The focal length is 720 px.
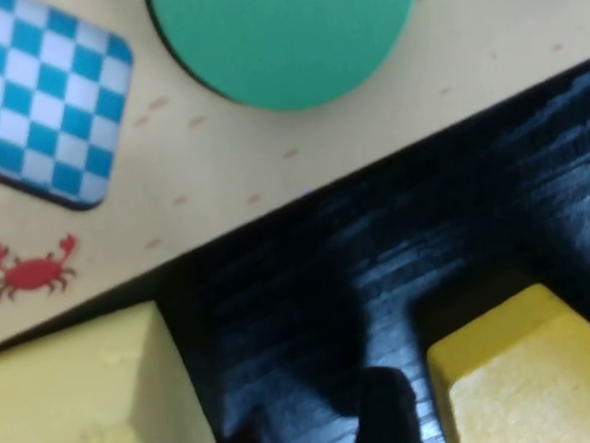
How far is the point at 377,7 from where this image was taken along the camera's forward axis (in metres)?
0.093

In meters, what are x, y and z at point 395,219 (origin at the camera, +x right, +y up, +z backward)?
(0.016, 0.000, -0.118)

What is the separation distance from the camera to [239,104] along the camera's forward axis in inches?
4.02

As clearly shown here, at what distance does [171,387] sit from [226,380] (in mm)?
17

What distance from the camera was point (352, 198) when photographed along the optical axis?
0.116m

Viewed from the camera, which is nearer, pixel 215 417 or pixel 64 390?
pixel 64 390

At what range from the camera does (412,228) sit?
11.9 cm

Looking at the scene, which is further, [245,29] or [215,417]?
[215,417]

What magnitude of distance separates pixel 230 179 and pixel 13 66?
0.033 m

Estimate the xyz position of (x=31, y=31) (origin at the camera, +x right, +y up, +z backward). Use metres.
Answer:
(-0.035, 0.026, -0.098)

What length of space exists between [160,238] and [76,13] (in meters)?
0.033

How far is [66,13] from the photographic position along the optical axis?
0.097 meters

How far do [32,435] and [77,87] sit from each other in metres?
0.047

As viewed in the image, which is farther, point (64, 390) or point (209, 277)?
point (209, 277)

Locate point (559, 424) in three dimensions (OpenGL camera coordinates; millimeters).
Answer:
(43, -33, -117)

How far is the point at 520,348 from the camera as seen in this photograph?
114mm

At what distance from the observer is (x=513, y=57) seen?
104 mm

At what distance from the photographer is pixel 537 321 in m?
0.115

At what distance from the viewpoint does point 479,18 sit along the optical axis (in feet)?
0.334

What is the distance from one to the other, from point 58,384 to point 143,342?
12mm

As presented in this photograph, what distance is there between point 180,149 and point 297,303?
0.112 feet
